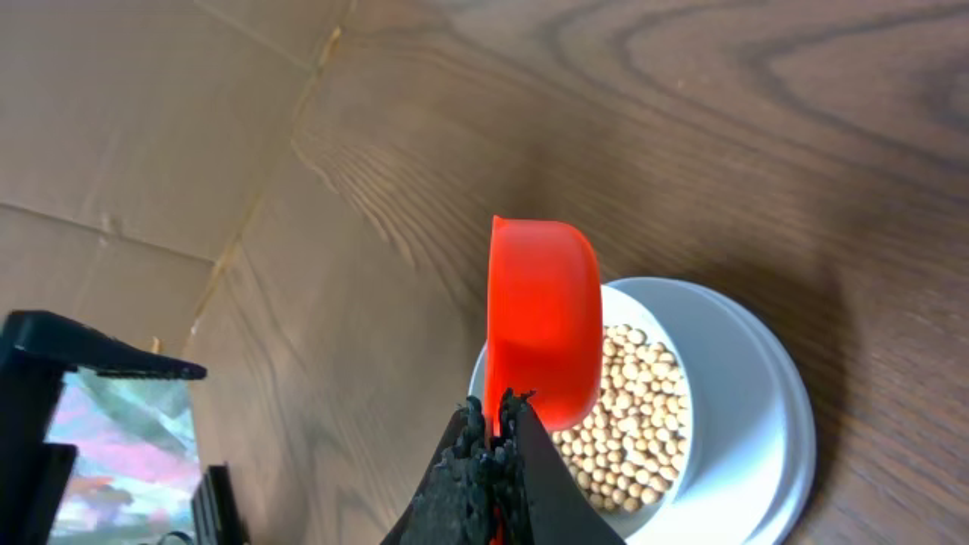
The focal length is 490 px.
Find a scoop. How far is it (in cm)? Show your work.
Location: (542, 270)
Opposite edges: (488, 323), (600, 328)
Size in pixels = sqrt((600 - 488)**2 + (328 - 323)**2) = 112 px
True size ~ 3.0 cm
Distance = focal length * true size / size in pixels = 490 * 3.0 / 112 = 13.1 cm
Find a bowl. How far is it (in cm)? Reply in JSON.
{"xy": [624, 311], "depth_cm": 23.3}
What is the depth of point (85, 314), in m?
0.81
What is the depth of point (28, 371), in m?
0.24
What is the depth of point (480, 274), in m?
0.41
